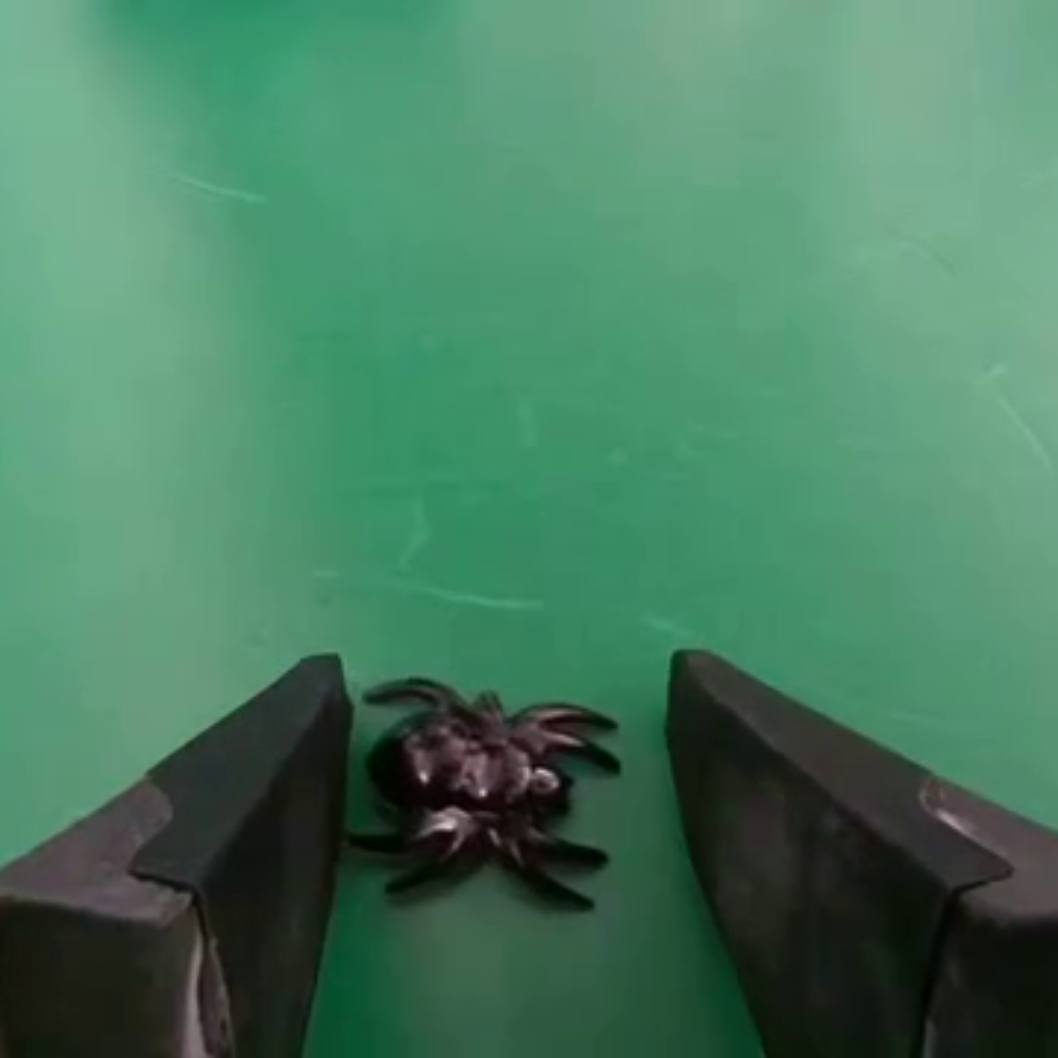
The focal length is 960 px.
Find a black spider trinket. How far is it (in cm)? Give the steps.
Pixel: (477, 792)
Edges: (478, 868), (496, 696)
Size in the image = √((496 - 478)² + (868 - 696)²) = 173 px
Real size ≈ 1.9 cm
Distance = focal length × real size / size in the image = 960 × 1.9 / 173 = 10.5 cm
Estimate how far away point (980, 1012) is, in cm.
5.5
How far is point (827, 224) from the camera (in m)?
0.15
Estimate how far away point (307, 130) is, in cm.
17.4
